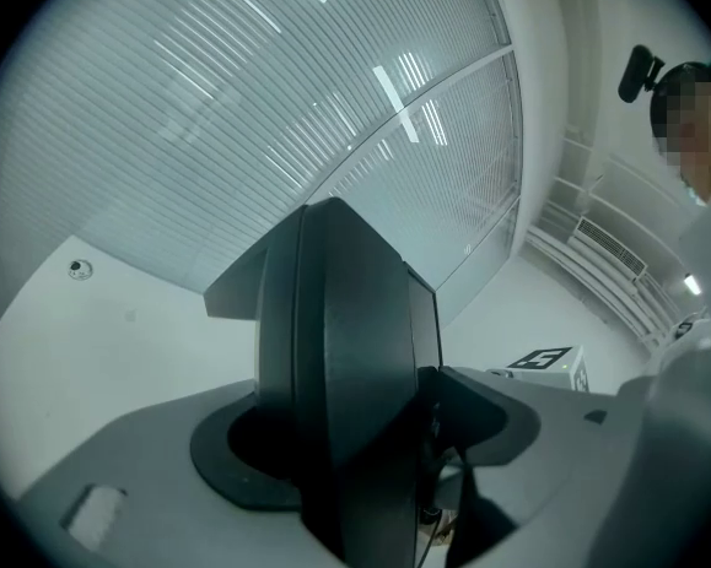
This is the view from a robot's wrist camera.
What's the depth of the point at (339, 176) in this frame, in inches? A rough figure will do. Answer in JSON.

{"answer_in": 19}

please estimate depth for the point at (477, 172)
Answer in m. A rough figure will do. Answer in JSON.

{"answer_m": 0.76}

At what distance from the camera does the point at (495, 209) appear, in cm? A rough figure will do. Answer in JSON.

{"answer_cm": 106}

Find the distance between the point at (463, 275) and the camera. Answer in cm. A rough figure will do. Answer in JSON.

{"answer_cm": 140}

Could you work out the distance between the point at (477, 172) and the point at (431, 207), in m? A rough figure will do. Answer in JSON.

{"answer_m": 0.36}

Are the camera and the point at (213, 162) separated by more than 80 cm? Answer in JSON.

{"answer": false}

